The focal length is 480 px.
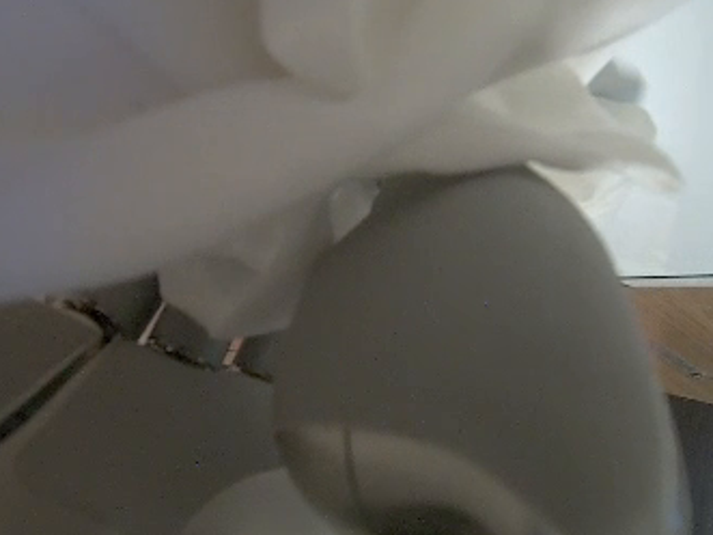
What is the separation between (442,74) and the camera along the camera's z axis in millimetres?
74

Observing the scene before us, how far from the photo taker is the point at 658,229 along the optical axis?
8.35 inches

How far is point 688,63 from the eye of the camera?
12.7 centimetres

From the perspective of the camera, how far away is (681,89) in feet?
0.444

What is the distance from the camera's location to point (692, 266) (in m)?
0.236

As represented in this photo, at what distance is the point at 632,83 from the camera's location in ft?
0.454

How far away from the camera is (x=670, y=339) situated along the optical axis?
408 mm

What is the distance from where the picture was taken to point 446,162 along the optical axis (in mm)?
75
